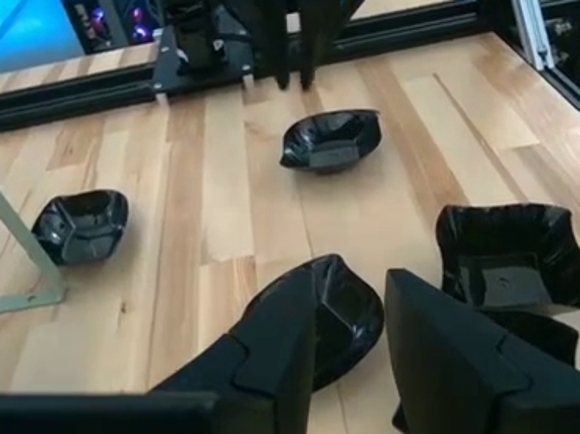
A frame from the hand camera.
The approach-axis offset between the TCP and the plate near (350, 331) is 16.8cm.
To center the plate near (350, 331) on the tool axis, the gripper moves 1.6cm right and 12.1cm down.
